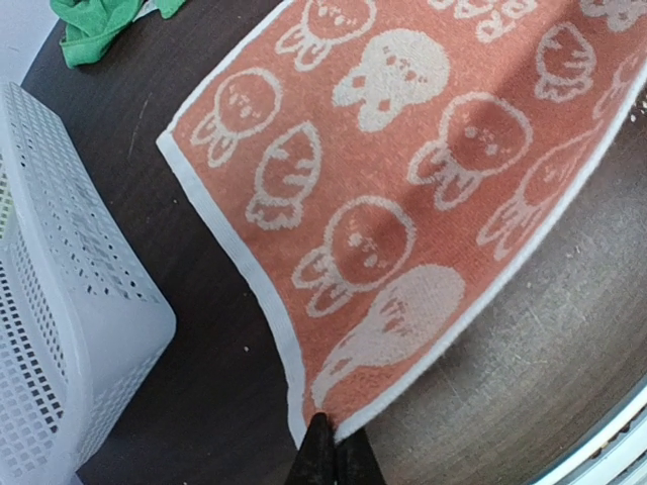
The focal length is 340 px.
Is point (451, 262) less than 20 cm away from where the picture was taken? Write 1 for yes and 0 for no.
1
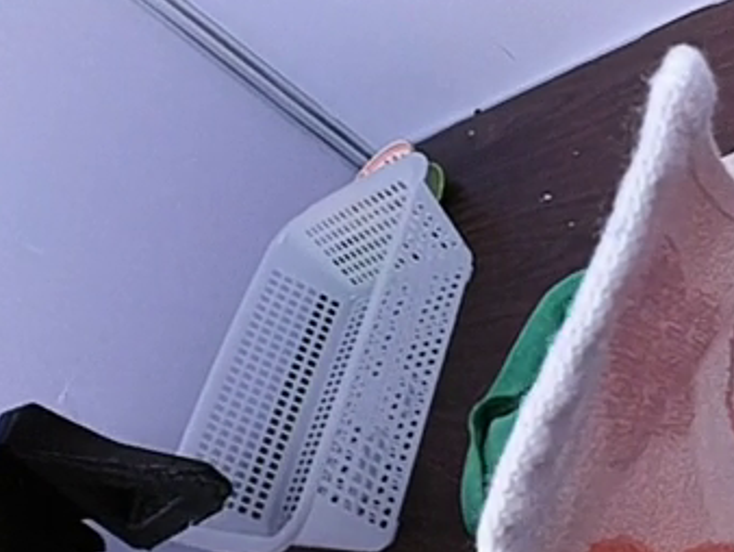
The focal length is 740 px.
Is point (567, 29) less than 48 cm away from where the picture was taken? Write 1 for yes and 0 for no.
0
